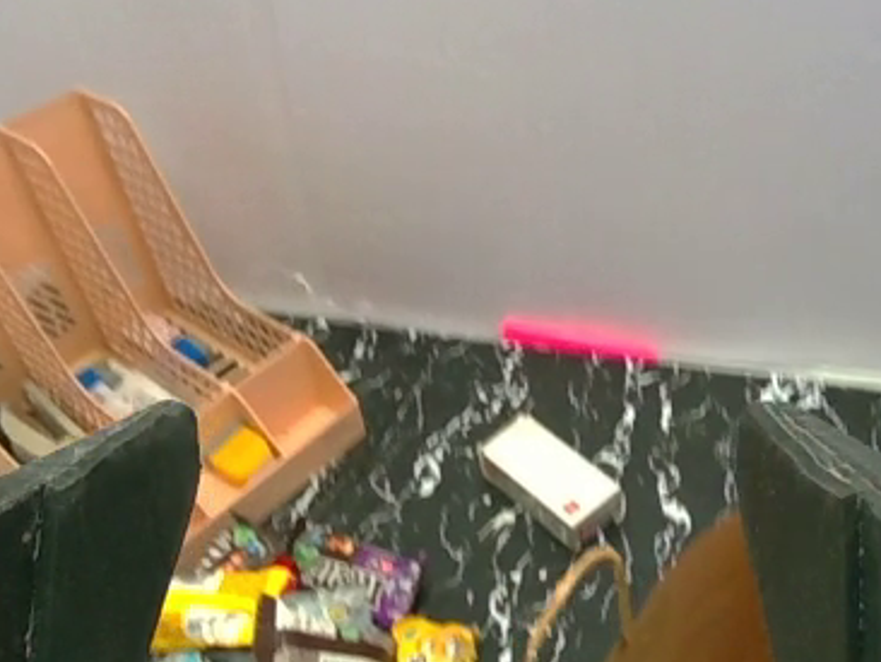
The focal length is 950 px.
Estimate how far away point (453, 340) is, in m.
0.963
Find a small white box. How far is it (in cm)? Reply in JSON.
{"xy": [574, 499], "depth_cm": 74.9}
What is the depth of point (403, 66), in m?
0.828
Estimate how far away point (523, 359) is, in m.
0.930
